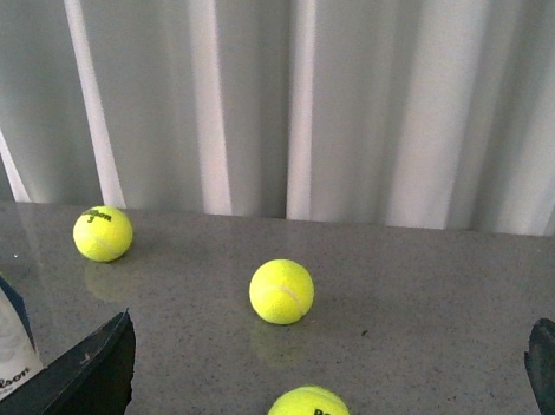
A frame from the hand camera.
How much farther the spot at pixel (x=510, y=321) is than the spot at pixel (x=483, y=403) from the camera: 9.8 cm.
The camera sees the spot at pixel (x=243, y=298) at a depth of 53.3 cm.
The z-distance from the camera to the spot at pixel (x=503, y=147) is 65.7 cm.
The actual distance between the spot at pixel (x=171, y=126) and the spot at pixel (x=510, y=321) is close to 51.1 cm.
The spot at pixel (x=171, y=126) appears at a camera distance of 69.1 cm.
